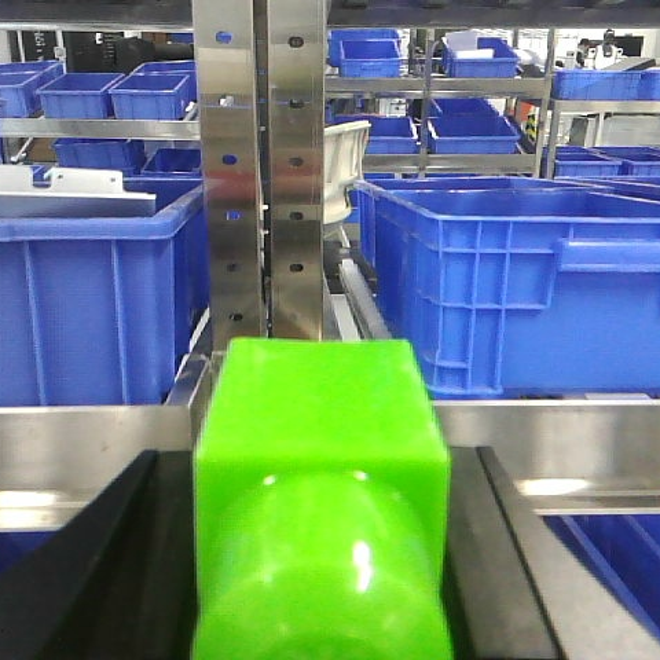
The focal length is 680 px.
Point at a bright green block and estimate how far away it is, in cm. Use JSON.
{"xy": [318, 453], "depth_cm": 8.1}
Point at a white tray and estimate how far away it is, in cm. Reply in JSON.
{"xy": [46, 191], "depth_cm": 63.1}
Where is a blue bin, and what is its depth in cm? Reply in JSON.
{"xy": [567, 282], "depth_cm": 56.5}
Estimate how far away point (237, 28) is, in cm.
55.6
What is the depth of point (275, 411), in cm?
8.9
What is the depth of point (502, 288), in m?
0.564
